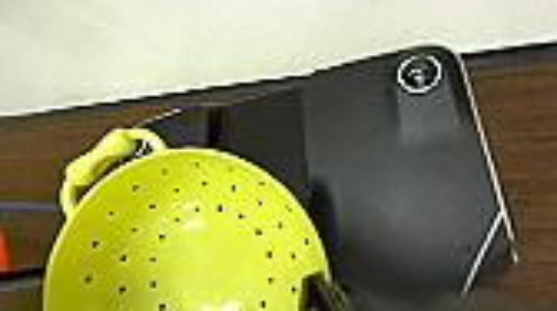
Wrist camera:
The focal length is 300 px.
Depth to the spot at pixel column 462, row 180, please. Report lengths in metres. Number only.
0.364
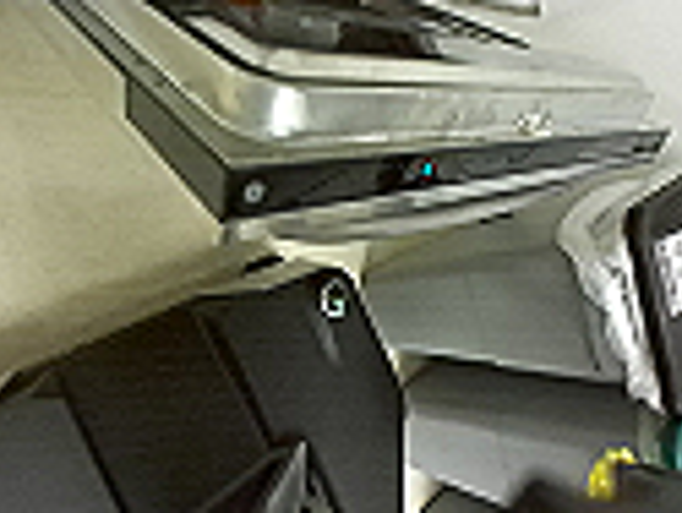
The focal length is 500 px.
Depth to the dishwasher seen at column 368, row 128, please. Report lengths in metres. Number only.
0.305
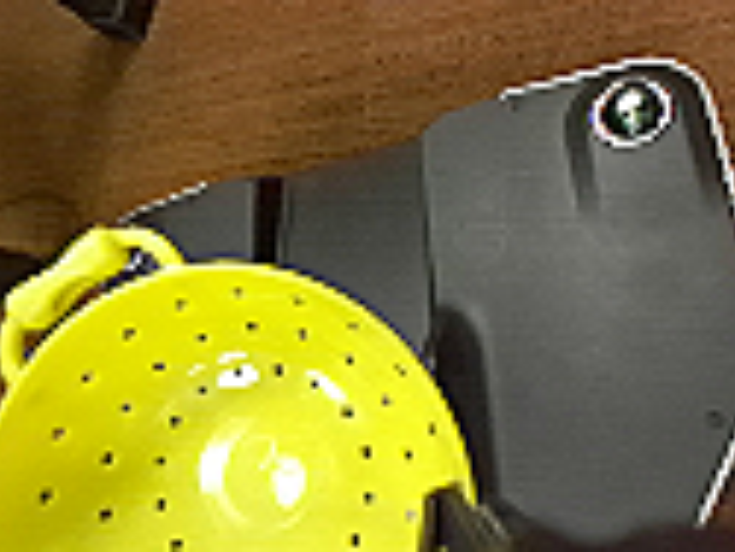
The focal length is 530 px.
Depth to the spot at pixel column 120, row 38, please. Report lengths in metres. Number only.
1.054
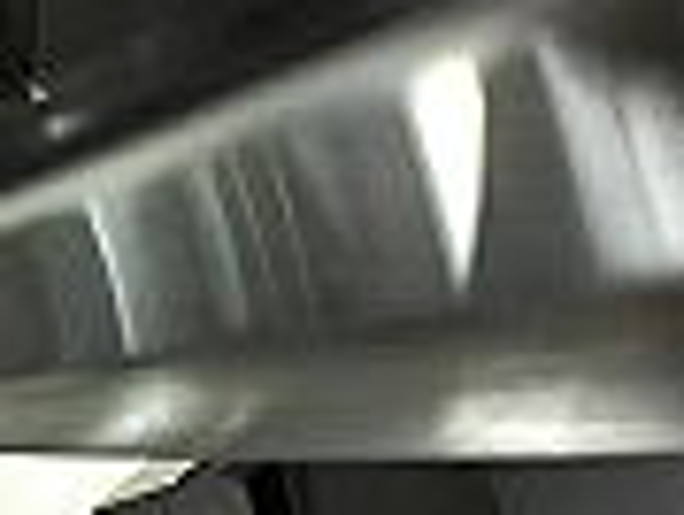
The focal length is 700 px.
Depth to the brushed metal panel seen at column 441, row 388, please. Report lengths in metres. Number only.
0.082
